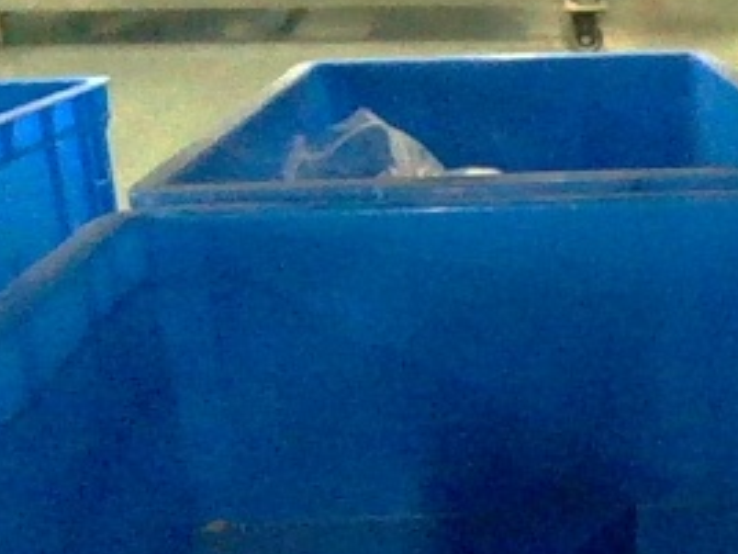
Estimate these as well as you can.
<question>Which one is more distant from the lens: the spot at [141, 381] or the spot at [56, 139]? Reply in plain English.</question>
<answer>The spot at [56, 139] lies farther out.</answer>
<question>Between the spot at [733, 522] and the spot at [177, 538], how far is it, in cm? Reply in plain English.</question>
<answer>~25.5 centimeters</answer>
<question>Compute the depth of the spot at [733, 522] in camera coordinates. Use cm. Reply in plain English.</question>
<answer>Somewhere near 48.7 centimeters.</answer>
<question>Is the spot at [100, 263] at less than 100 centimeters from the camera? Yes or no?</question>
<answer>Yes</answer>
<question>If I drew a straight line from the spot at [199, 378] to the spot at [141, 381], how long would it be, in cm? Reply in plain English.</question>
<answer>It comes to 3.7 centimeters.</answer>
<question>Please determine how far apart the spot at [56, 139] and the spot at [100, 263] are. Use cm. Reply in plain English.</question>
<answer>I'd say 45.6 centimeters.</answer>
<question>how much further back is the spot at [177, 538] compared to the spot at [39, 417]
Use cm. Reply in plain English.</question>
<answer>Depth difference is 12.4 centimeters.</answer>
<question>Along the viewing direction, how far away is the spot at [199, 378], in cm? Reply in plain English.</question>
<answer>Depth: 52.6 centimeters.</answer>
